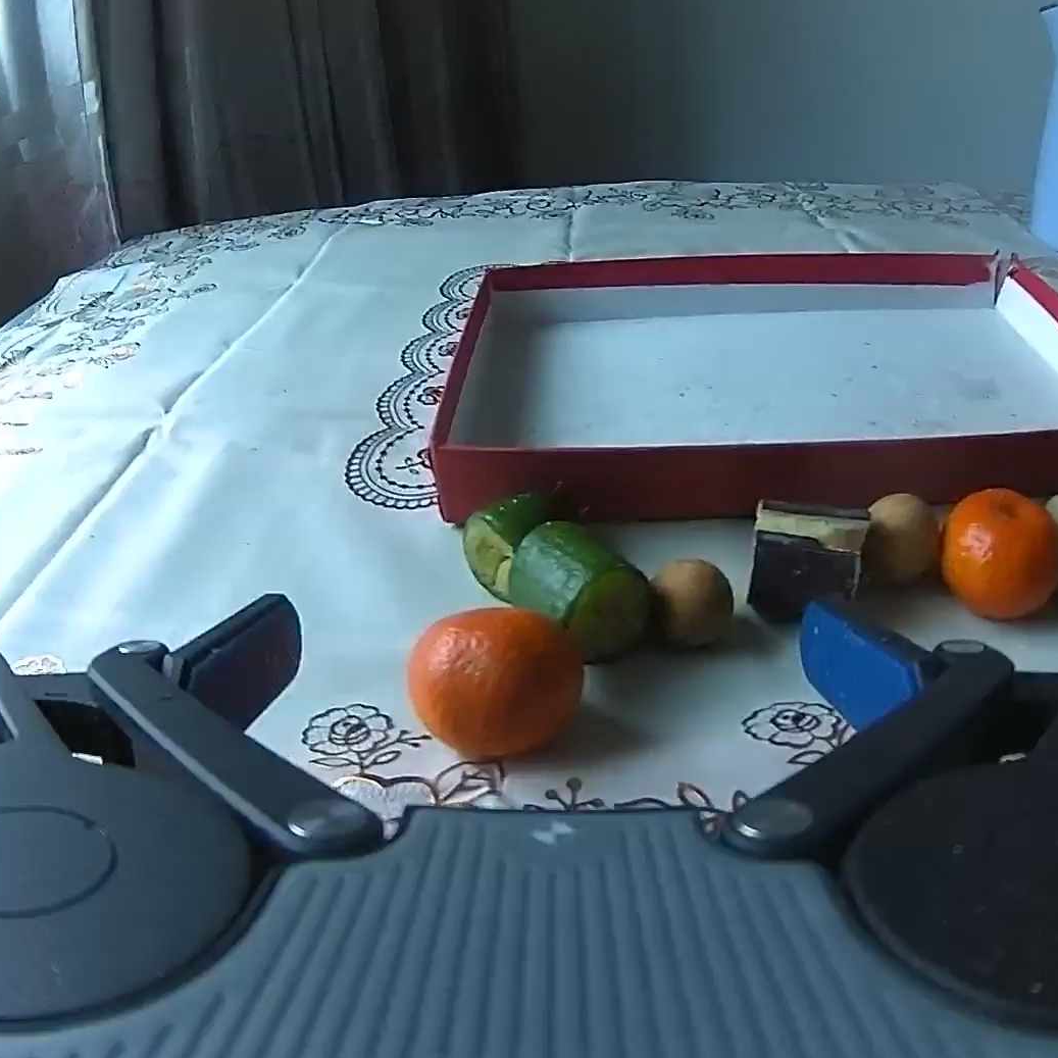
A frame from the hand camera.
### Ranking the red-rimmed white tray and the pale round fruit at [689, 591] by distance from the camera, which comes out farther?
red-rimmed white tray

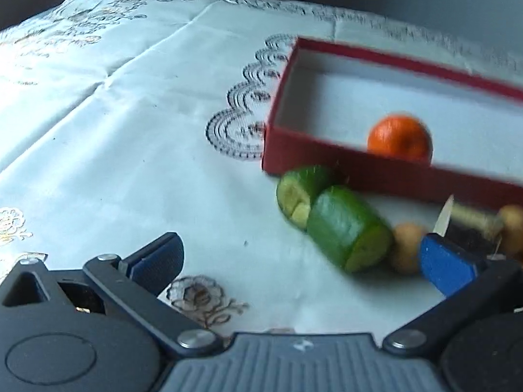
### Ranking the pale round fruit at [408, 235] and the red-rimmed white tray by distance from the camera, which comes out farther?
red-rimmed white tray

